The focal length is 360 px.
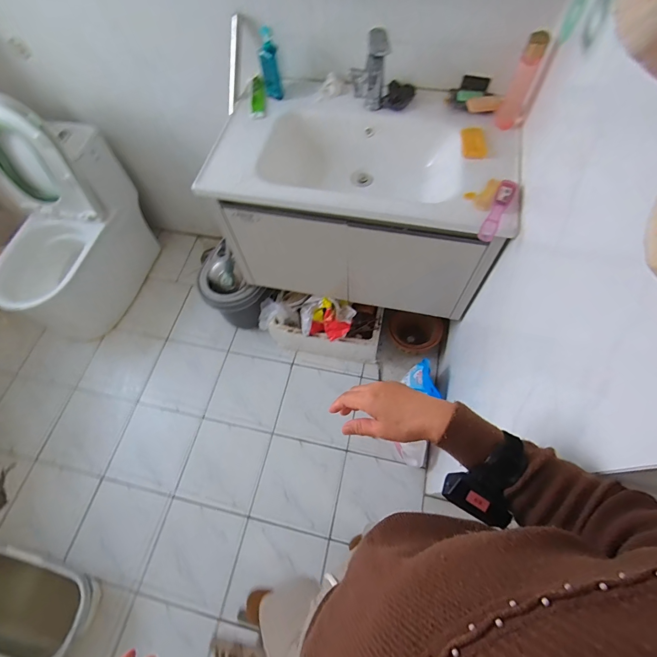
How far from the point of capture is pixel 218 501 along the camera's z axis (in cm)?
134.6

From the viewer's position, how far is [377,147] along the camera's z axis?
106.9cm

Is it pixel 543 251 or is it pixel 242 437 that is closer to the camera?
pixel 543 251

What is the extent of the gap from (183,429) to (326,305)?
78.9 centimetres

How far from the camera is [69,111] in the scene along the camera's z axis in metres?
1.382

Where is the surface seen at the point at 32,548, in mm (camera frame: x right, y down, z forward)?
(-1056, 785, 1281)

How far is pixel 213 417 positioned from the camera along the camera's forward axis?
1.489m

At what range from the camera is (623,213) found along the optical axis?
0.522 metres

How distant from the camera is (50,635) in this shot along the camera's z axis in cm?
111.2

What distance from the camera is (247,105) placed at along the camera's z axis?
3.485ft

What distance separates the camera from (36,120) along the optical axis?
1.173 m

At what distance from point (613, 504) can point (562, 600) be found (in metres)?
0.197

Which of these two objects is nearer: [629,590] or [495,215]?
[629,590]

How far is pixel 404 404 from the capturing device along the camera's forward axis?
0.433 m

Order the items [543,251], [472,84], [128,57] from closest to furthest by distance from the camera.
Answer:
[543,251]
[472,84]
[128,57]

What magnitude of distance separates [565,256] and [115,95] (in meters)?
1.597

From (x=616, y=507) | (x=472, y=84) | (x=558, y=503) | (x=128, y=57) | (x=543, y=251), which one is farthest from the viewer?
(x=128, y=57)

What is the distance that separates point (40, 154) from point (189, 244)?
0.707m

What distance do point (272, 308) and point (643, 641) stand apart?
1.314 metres

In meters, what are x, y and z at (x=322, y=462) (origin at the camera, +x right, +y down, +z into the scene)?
(-0.022, 0.510, 1.370)

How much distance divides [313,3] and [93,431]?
5.512 feet

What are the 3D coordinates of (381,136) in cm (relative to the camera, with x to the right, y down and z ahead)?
(15.6, -56.5, 105.8)

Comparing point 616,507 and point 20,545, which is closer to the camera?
point 616,507
